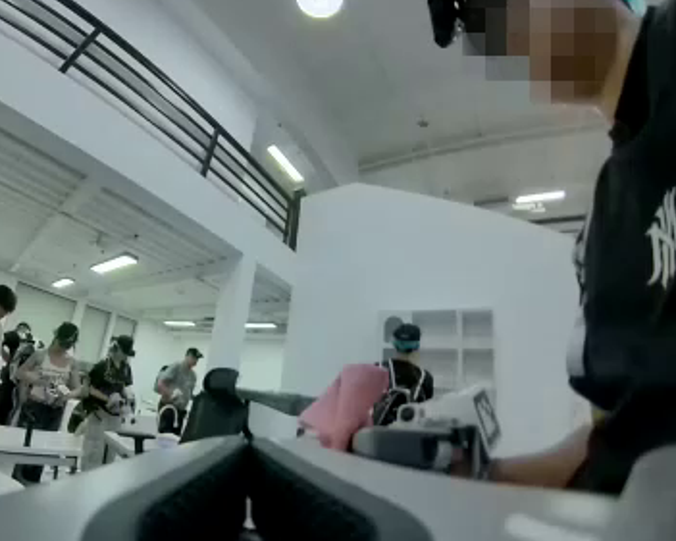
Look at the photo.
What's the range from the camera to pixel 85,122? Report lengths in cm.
about 140 cm
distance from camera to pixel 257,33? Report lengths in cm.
about 350 cm
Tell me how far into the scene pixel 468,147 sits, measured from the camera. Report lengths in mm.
about 5723 mm
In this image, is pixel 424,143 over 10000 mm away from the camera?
no
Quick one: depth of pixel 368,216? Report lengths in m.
about 3.60 m
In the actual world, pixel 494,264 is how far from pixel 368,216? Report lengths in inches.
about 59 in
